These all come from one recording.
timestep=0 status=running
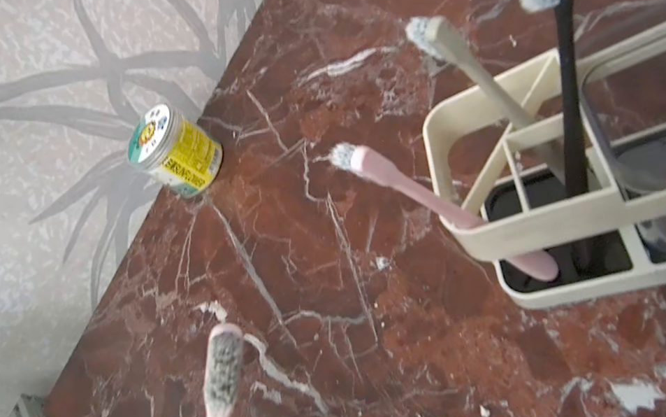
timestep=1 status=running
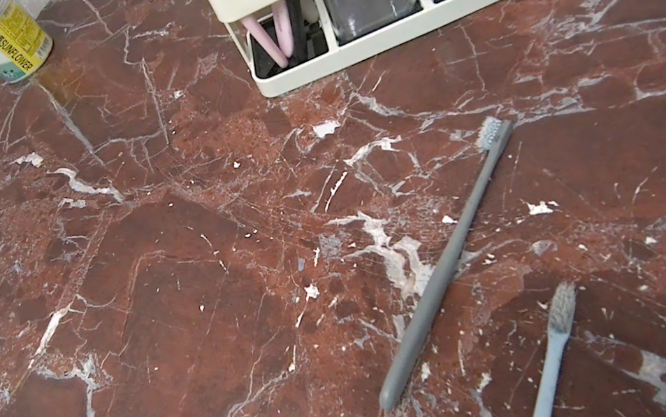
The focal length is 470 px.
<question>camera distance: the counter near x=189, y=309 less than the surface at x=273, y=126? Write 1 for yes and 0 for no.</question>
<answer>1</answer>
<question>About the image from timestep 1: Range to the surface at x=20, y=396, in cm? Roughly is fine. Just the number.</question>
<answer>34</answer>
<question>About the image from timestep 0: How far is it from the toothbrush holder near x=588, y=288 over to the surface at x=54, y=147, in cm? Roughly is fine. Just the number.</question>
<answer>60</answer>
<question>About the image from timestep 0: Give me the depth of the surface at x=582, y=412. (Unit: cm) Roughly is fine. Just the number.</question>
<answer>29</answer>
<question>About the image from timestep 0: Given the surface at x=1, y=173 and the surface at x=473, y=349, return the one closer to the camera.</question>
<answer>surface at x=473, y=349</answer>
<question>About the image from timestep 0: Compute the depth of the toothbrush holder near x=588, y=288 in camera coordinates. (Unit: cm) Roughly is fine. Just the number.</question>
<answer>30</answer>
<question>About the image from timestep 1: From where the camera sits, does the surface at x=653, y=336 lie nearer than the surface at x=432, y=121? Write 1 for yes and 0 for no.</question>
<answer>1</answer>
